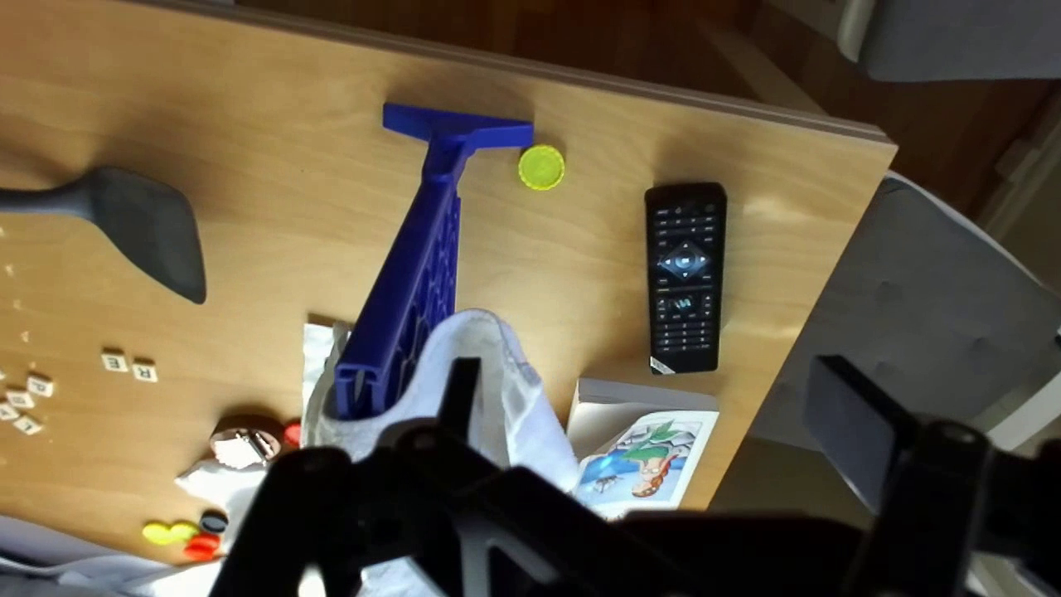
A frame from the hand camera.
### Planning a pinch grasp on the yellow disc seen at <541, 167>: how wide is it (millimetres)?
34 mm.

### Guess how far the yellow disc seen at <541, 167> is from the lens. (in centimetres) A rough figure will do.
43 cm.

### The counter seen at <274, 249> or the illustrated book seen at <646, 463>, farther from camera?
The illustrated book.

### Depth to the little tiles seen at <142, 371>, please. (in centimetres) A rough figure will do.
56 cm.

